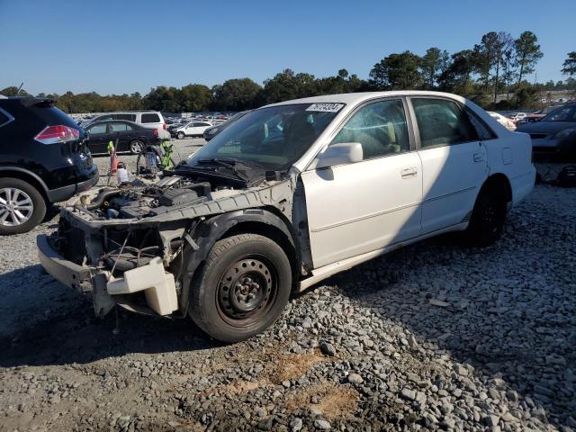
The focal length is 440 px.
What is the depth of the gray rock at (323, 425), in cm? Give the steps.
Opposite edges: (314, 424), (331, 426)
True size: about 9.0 cm
Apparent size = sqrt((331 - 314)^2 + (426 - 424)^2) = 17 px
Depth = focal length * true size / apparent size = 440 * 9.0 / 17 = 232.9 cm
